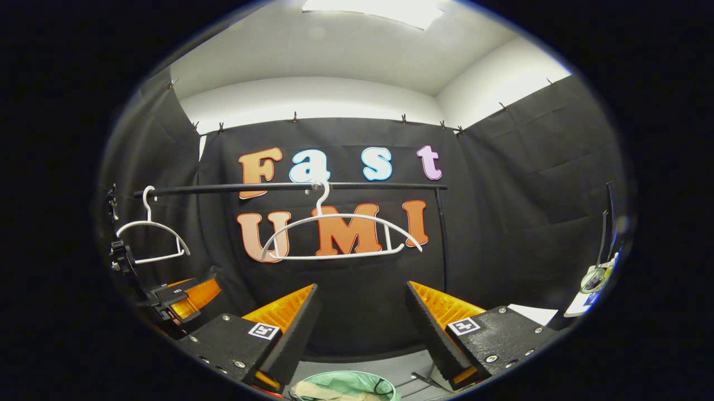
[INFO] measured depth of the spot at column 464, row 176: 1204 mm.
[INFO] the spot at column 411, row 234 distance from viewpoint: 997 mm.
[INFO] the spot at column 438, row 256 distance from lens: 983 mm.
